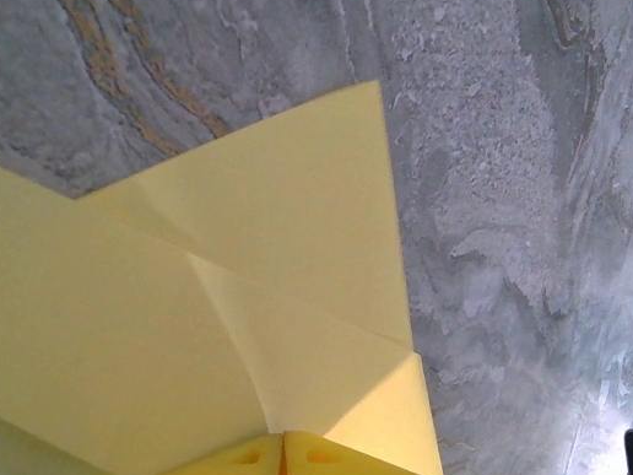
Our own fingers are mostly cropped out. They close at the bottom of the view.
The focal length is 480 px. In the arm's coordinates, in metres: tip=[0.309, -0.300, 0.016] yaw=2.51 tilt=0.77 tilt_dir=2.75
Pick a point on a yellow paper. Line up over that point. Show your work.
Yellow paper: at (283, 201)
Spot straight below the gripper: (274, 455)
Gap right in the picture ≈ 0.001 m
Gap up in the picture ≈ 0.050 m
Picture right, in the arm's axes = (cos(yaw), sin(yaw)) = (cos(2.51), sin(2.51)) = (-0.807, 0.590)
Picture up, in the arm's axes = (-sin(yaw), cos(yaw)) = (-0.590, -0.807)
Move = gap right × picture right + gap up × picture up = 0.001 × (-0.807, 0.590) + 0.050 × (-0.590, -0.807) = (-0.030, -0.040) m
Target = tip + move = (0.309, -0.300) + (-0.030, -0.040) = (0.279, -0.340) m
Length of the move = √((-0.030)² + (-0.040)²) = 0.050 m
Lined up already (within 0.02 m)? 0.050 ≥ 0.02, so no
